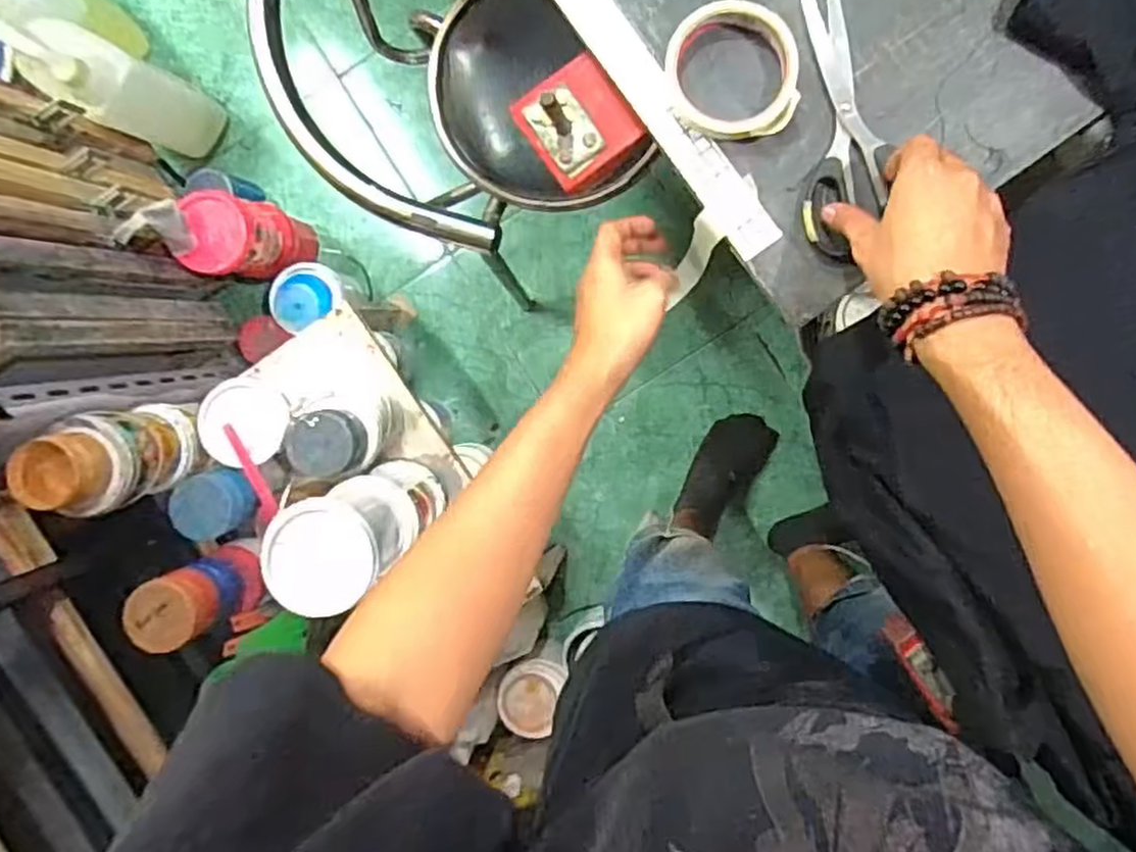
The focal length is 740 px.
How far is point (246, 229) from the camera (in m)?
1.244
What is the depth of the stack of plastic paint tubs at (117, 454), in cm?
101.5
